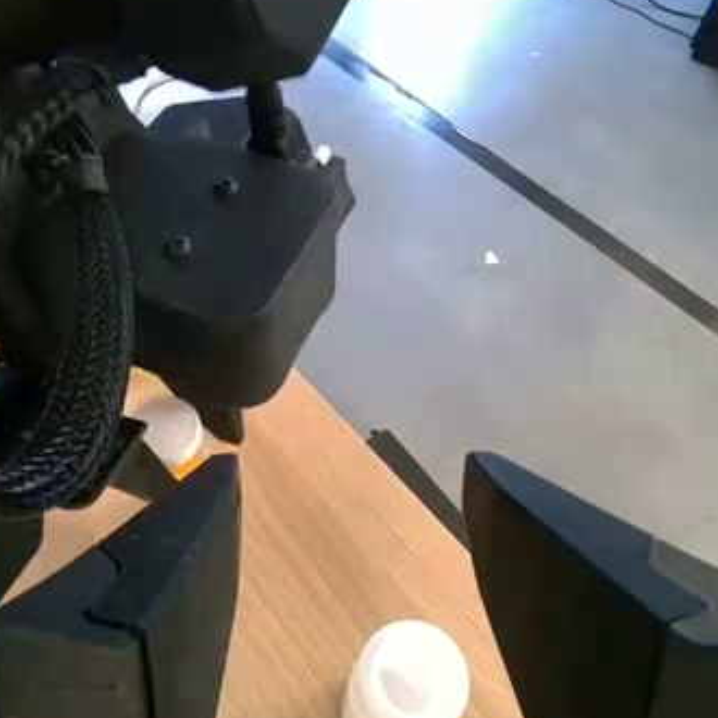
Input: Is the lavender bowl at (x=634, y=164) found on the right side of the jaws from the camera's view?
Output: lavender bowl not found
Input: Where in the image can you see the white bottle?
Output: (x=410, y=686)
